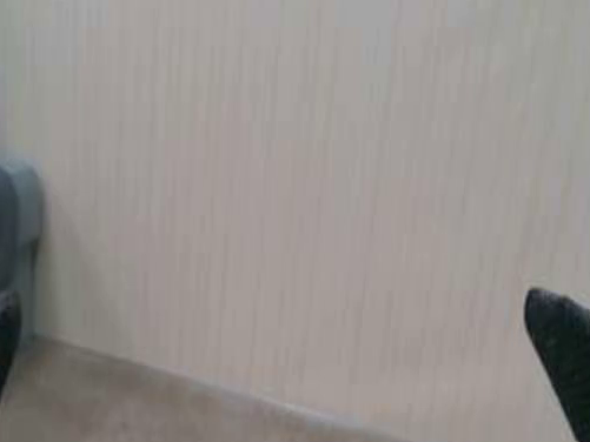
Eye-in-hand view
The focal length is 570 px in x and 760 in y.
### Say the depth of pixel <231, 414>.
The depth is 106.1 centimetres.

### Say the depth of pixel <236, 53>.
The depth is 104.3 centimetres.

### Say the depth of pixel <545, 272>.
The depth is 101.7 centimetres.

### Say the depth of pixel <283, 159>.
The depth is 105.5 centimetres.

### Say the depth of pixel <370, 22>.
The depth is 100.5 centimetres.

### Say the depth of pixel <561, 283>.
The depth is 101.4 centimetres.

